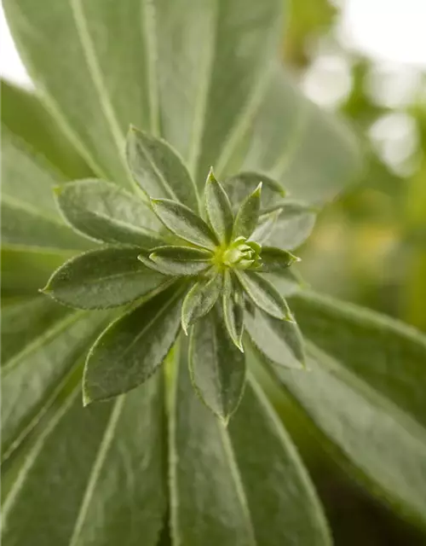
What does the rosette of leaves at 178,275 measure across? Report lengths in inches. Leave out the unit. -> 1.5
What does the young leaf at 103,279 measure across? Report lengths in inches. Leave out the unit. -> 0.3
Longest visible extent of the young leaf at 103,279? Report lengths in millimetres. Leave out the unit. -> 18
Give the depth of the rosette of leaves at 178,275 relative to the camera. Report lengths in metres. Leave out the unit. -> 0.140
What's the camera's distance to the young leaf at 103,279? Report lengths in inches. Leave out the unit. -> 5.9
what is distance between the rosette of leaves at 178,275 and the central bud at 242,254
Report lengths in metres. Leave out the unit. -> 0.009
